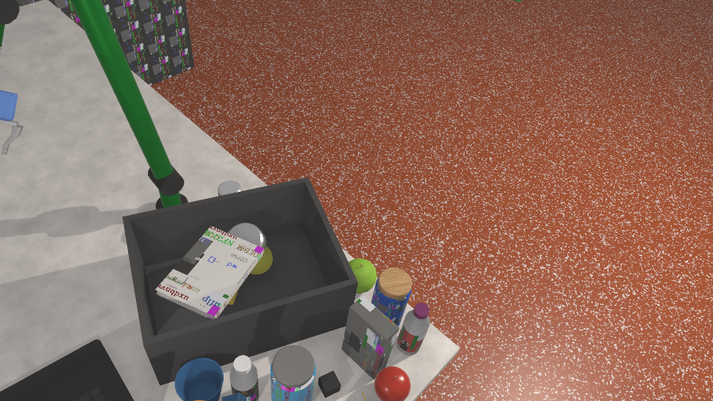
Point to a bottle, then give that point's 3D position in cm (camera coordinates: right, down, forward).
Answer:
(414, 329), at (11.5, 25.7, 104.8)

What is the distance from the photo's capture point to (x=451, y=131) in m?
2.672

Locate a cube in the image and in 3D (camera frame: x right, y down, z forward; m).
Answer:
[329, 383], at (-0.054, 0.359, 1.032)

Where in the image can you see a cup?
[200, 380]

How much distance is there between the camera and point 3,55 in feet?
5.403

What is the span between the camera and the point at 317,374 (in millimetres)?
1076

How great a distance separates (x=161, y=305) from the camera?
44.71 inches

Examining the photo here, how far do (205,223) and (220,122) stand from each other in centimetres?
146.0

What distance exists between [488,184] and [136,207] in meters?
1.626

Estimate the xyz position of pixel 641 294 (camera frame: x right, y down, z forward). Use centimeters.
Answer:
(114.8, 37.9, 212.0)

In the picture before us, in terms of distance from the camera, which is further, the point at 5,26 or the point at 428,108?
the point at 428,108

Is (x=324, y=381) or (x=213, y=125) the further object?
(x=213, y=125)

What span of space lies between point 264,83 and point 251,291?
1796 mm

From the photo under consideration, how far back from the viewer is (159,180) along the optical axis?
3.902 ft

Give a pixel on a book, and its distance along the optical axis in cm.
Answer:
(211, 273), 105.5 cm

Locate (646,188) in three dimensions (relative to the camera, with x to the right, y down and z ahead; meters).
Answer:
(1.402, -0.056, 2.546)

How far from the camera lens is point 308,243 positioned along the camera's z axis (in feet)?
4.228

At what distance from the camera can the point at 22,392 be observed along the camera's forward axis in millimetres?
978

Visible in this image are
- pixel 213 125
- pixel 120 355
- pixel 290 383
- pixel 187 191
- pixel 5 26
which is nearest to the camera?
pixel 290 383

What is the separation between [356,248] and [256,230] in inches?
39.50

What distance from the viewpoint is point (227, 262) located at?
108.1 centimetres
